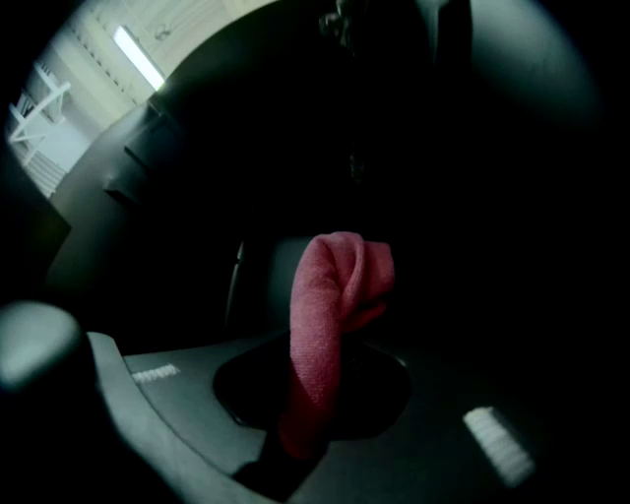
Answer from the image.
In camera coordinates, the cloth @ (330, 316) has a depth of 7.3 centimeters.
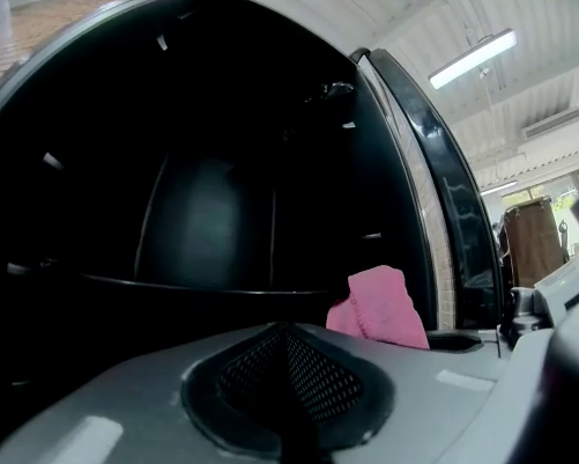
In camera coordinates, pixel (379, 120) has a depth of 22.3 centimeters.
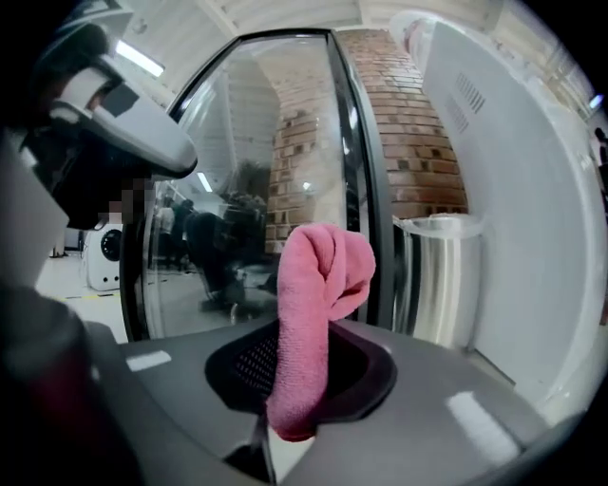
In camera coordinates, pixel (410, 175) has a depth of 41.3 centimeters.
